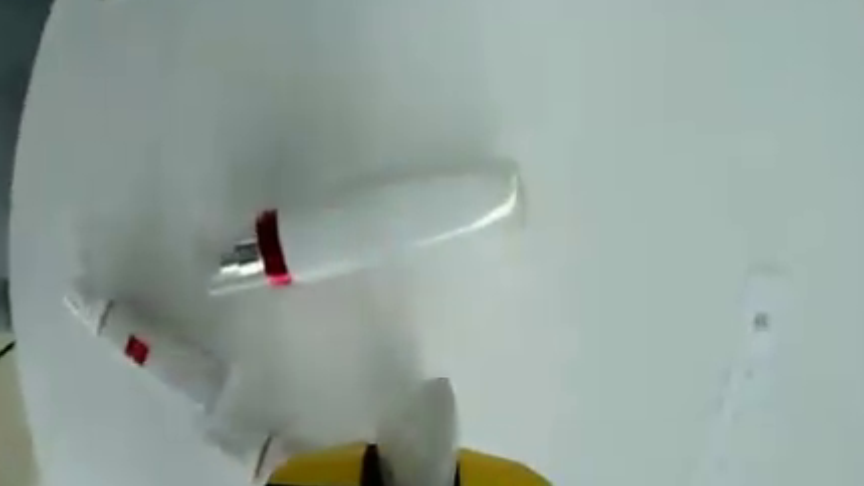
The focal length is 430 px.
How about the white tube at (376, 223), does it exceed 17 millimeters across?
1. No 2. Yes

2

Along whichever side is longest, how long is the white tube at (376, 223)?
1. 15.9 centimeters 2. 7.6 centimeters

1

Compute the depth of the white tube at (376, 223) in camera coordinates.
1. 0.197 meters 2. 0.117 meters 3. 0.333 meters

1

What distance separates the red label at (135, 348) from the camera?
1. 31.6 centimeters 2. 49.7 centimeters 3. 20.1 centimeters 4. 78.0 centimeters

3

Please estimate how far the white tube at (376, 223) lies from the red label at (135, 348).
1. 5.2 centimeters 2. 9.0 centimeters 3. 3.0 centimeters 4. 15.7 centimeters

4

